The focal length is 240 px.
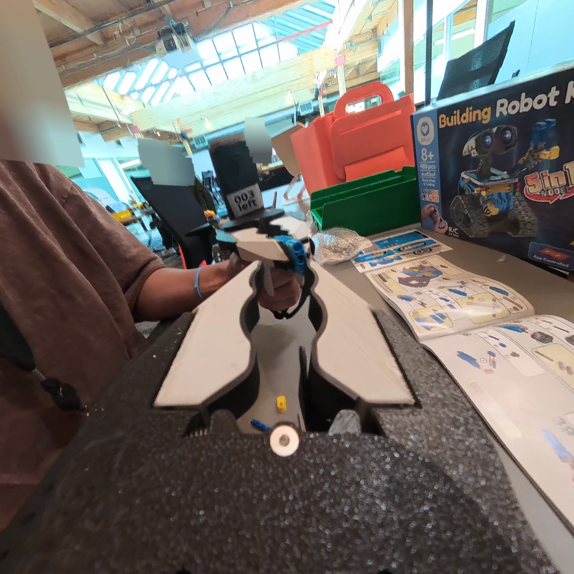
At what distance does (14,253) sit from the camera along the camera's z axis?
259 millimetres

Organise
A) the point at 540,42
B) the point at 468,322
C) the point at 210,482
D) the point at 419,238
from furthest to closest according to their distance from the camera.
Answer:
the point at 540,42
the point at 419,238
the point at 468,322
the point at 210,482

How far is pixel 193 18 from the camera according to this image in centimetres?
367.1

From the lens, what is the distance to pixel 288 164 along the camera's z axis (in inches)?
51.33

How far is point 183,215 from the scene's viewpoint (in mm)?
1348

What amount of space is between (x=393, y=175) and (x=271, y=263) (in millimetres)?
695

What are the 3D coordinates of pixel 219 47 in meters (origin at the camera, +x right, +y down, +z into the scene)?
(-1.341, -4.761, 4.791)

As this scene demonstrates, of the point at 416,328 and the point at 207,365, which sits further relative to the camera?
the point at 416,328

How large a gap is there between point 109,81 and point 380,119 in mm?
6626

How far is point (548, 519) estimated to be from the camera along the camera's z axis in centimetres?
14.1

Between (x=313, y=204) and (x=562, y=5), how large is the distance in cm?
524.6

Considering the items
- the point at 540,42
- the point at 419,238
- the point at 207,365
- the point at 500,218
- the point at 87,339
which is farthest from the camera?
the point at 540,42

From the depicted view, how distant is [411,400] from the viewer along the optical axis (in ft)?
0.208

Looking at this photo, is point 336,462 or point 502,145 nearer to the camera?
point 336,462

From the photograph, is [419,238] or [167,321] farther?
[419,238]

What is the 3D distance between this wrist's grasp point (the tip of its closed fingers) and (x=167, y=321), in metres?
0.349

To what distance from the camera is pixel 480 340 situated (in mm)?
241

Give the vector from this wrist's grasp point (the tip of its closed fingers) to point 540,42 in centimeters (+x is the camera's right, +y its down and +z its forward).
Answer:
(347.9, -334.0, 315.4)

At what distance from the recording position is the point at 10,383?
23.8 centimetres

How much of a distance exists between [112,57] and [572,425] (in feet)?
19.599

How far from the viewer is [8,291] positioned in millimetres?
248

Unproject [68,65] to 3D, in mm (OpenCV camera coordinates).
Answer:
(-3420, -3467, 3777)

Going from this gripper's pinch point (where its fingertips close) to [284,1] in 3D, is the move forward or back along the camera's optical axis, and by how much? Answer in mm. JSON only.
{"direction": "forward", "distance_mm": 3536}

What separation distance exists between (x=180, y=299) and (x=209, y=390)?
37.5cm

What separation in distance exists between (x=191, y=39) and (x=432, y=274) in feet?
16.902

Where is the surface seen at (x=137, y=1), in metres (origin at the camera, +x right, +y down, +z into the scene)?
(-2.132, -4.081, 3.444)

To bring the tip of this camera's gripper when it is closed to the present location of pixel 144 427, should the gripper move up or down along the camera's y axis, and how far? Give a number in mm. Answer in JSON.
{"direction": "down", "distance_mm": 49}
